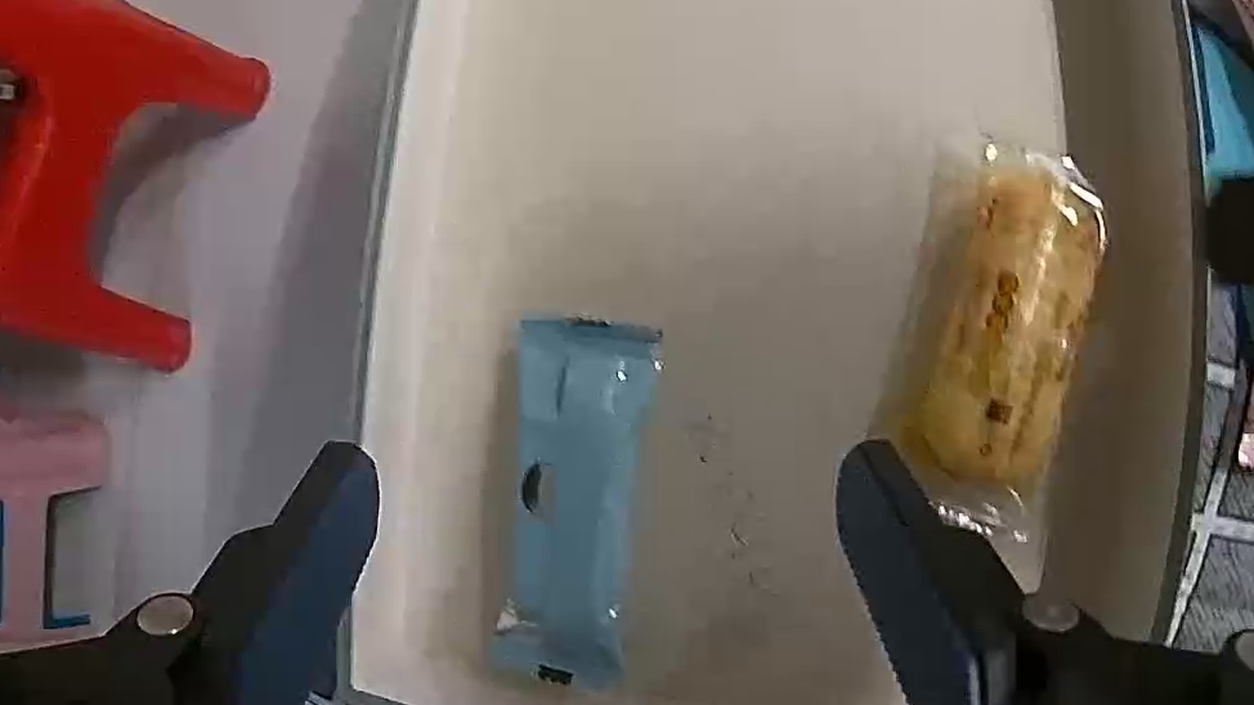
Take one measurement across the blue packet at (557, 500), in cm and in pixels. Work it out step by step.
Physical size ≈ 2.8 cm
Edge pixels: (515, 496), (631, 507)
Apparent size = √((631 − 515)² + (507 − 496)²) = 117 px
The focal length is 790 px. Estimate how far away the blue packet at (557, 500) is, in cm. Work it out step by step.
Depth = focal length × physical size / apparent size = 790 × 2.8 / 117 = 18.9 cm
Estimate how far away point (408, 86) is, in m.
0.20
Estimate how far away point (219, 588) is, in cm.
7.8
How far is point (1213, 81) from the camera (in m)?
0.18
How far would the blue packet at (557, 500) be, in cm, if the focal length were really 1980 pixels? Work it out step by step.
Depth = focal length × physical size / apparent size = 1980 × 2.8 / 117 = 47.4 cm
